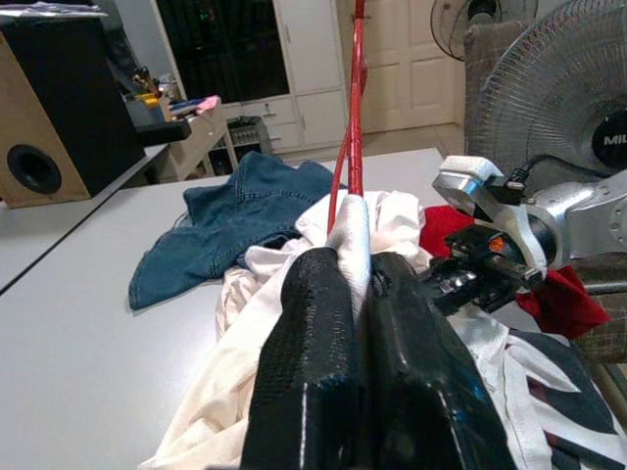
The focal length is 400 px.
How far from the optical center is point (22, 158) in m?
0.837

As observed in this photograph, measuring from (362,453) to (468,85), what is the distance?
1118 mm

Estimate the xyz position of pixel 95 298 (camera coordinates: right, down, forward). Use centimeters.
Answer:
(-30.8, 8.8, 55.2)

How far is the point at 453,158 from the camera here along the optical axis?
293mm

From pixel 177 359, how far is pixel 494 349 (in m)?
0.318

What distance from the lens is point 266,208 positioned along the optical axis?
597 millimetres

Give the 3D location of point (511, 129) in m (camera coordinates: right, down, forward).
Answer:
(0.377, -0.203, 0.753)

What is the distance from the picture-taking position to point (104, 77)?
93.8 centimetres

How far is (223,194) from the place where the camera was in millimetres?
647

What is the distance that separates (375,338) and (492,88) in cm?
81.8

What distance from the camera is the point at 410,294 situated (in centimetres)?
7.4

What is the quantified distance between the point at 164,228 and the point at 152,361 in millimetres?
316

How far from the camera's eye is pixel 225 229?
0.574 m

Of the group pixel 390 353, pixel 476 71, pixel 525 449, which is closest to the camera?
pixel 390 353

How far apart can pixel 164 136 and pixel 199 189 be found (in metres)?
0.561

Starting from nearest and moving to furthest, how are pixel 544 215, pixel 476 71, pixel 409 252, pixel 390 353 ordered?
1. pixel 390 353
2. pixel 544 215
3. pixel 409 252
4. pixel 476 71

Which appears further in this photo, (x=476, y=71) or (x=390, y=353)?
(x=476, y=71)

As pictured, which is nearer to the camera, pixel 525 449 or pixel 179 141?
pixel 525 449

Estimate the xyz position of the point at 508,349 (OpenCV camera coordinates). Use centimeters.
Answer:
(16.3, 9.6, 33.1)

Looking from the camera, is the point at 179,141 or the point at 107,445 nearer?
the point at 107,445

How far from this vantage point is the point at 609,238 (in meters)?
0.298

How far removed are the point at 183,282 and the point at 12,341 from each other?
0.224 meters

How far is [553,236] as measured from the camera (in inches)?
12.17
